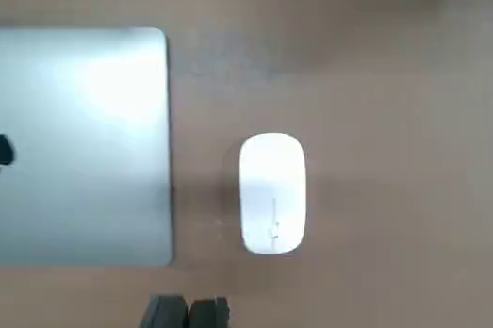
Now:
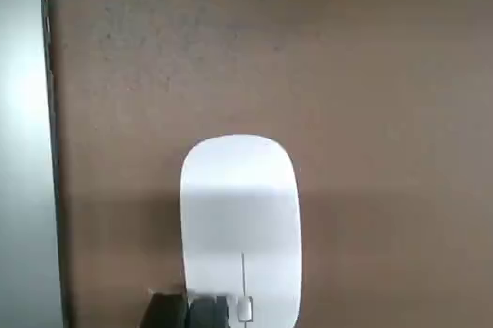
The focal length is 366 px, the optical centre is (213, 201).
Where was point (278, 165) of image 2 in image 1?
[294, 152]
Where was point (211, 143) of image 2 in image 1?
[256, 139]
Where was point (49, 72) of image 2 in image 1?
[167, 100]
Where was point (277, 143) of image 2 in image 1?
[293, 139]
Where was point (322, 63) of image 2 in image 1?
[320, 94]
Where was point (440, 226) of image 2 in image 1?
[386, 187]
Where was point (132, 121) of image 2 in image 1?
[212, 127]
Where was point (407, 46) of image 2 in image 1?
[369, 83]
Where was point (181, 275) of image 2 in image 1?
[237, 214]
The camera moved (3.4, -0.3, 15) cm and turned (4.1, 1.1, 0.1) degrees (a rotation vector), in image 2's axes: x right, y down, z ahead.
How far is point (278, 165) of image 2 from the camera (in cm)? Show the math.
Same point in image 1: (294, 152)
Lens distortion: small
Without the rotation = (294, 152) rotated by (-4.1, -1.1, -0.1) degrees = (286, 178)
Parallax in y = 178 - 165 = 13 px
Pixels from centre = 178 - 201 = -23 px
Depth = (focal length · move down - pixels from centre · move ahead) / parallax = (366 · (-0.3) - (-23) · 15) / 13 = (-109.8 - (-345)) / 13 = 235.2 / 13 = 18.1 cm
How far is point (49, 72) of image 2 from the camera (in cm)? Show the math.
Same point in image 1: (167, 100)
Lens distortion: small
Without the rotation = (167, 100) rotated by (-4.1, -1.1, -0.1) degrees = (161, 128)
Parallax in x = 161 - 49 = 112 px
Pixels from centre = 161 - 213 = -52 px
Depth = (focal length · move right - pixels from centre · move ahead) / parallax = (366 · 3.4 - (-52) · 15) / 112 = (1244.4 - (-780)) / 112 = 2024.4 / 112 = 18.1 cm
